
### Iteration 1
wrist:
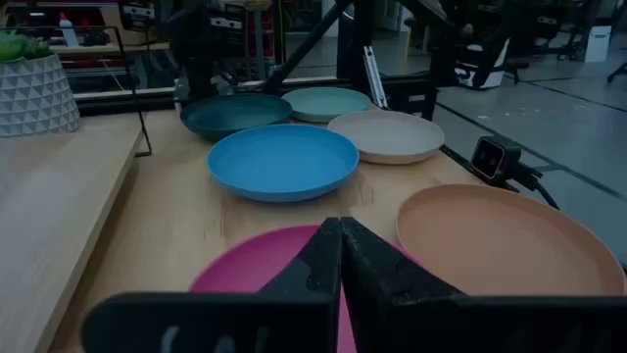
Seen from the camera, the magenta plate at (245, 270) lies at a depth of 0.270 m.
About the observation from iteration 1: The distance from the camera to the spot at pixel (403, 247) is 0.293 m.

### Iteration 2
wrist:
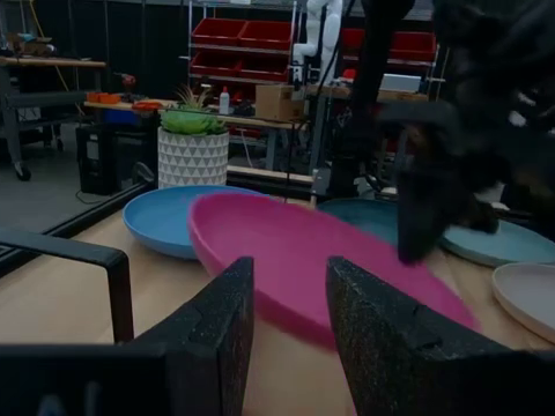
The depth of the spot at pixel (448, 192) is 0.305 m.
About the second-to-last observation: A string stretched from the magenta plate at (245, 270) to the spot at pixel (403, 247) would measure 0.143 m.
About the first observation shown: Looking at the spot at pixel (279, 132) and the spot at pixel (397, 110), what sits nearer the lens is the spot at pixel (279, 132).

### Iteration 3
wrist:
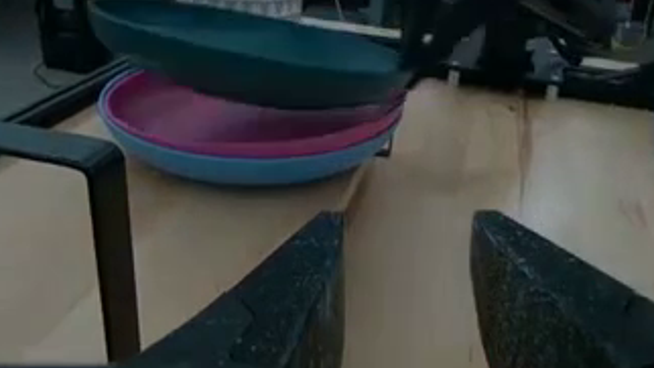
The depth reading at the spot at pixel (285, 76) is 0.363 m.
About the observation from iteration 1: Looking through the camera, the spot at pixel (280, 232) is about 0.289 m away.

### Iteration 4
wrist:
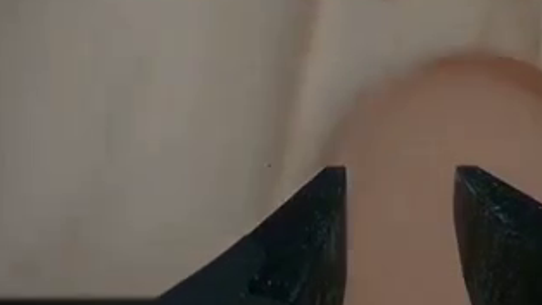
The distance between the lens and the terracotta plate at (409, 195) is 0.258 m.
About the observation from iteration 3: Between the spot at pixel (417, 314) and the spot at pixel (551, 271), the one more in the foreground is the spot at pixel (551, 271).
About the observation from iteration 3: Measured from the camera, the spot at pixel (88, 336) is 0.326 m away.
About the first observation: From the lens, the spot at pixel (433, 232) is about 0.327 m away.
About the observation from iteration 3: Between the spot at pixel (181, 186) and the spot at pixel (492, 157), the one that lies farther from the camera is the spot at pixel (492, 157).
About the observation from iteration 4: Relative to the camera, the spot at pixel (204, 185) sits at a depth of 0.228 m.
